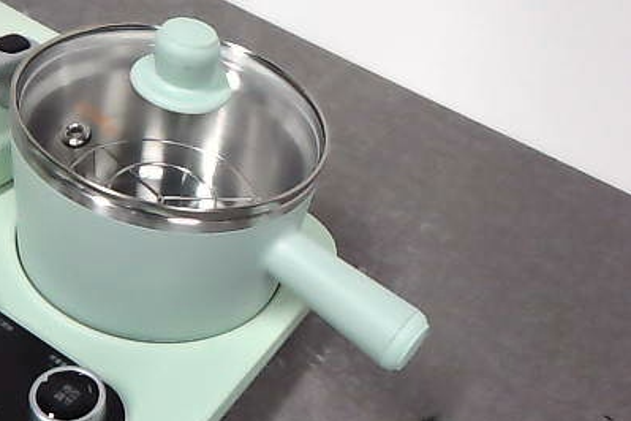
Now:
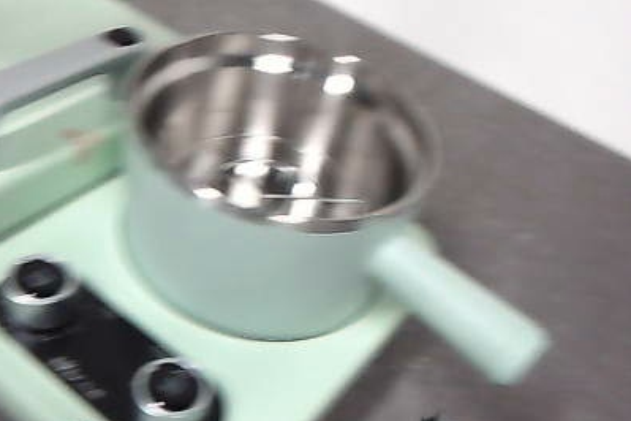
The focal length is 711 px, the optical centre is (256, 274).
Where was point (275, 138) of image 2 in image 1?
[170, 139]
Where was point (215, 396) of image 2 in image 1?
[117, 402]
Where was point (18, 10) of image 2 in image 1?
out of view
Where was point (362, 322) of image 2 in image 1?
[262, 318]
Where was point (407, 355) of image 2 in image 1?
[310, 347]
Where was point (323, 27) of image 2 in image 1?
[229, 29]
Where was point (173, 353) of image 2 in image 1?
[69, 362]
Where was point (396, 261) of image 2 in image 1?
[290, 258]
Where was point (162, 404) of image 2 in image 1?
[56, 413]
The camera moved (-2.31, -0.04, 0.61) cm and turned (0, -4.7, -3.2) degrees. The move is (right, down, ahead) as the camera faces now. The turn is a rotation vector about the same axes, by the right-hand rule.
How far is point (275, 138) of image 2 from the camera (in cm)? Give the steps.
Match in image 1: (170, 139)
Lens distortion: small
With the camera's turn undone = (170, 139) rotated by (0, 4.7, 3.2) degrees = (236, 137)
Disparity in x = 236 - 275 = -39 px
Pixels from centre = 236 - 256 = -20 px
Depth = (focal length * move right - pixels from centre * move ahead) / disparity = (711 * (-2.31) - (-20) * 0.61) / (-39) = (-1642.41 - (-12.2)) / (-39) = -1630.21 / (-39) = 41.8 cm
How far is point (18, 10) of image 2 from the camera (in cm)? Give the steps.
Match in image 1: out of view, so can't triangulate
Estimated depth ≈ 47.3 cm
